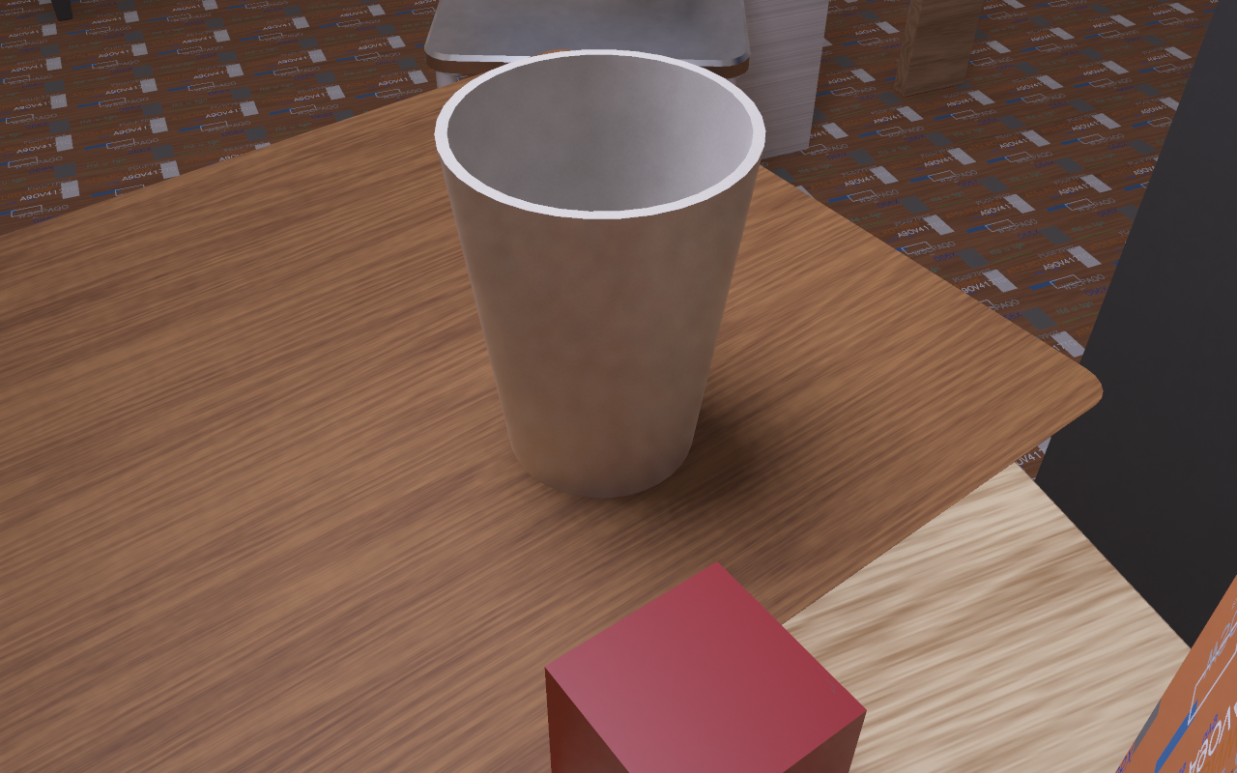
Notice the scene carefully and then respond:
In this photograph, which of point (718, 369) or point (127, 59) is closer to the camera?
point (718, 369)

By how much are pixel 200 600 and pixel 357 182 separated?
205mm

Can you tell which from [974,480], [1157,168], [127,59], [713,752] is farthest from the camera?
[127,59]

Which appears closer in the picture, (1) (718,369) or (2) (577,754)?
(2) (577,754)

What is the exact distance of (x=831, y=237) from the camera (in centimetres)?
42.8

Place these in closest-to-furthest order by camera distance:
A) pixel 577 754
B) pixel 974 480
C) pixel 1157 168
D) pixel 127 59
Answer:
1. pixel 577 754
2. pixel 974 480
3. pixel 1157 168
4. pixel 127 59

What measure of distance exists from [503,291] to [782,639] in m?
0.107

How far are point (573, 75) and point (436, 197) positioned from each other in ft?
0.489

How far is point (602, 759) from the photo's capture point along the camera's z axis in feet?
0.746

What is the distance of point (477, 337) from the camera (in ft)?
1.256

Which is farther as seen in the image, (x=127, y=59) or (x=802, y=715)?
(x=127, y=59)

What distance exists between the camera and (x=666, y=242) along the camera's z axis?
0.258m

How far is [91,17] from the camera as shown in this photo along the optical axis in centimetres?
260.1

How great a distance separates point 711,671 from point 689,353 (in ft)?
0.302

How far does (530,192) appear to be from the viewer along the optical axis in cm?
32.3

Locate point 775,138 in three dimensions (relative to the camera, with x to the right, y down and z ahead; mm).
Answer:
(299, -472, 2147)

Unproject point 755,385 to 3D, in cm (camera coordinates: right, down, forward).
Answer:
(4.4, 0.0, 36.7)

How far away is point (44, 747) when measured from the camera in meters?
0.270

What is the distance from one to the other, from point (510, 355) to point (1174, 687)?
7.38 inches

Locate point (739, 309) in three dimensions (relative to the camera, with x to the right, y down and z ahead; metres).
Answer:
(0.042, -0.027, 0.395)

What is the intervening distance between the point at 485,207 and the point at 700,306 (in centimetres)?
6.1

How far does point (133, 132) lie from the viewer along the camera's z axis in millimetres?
2227

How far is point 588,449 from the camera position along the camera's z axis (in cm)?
31.3
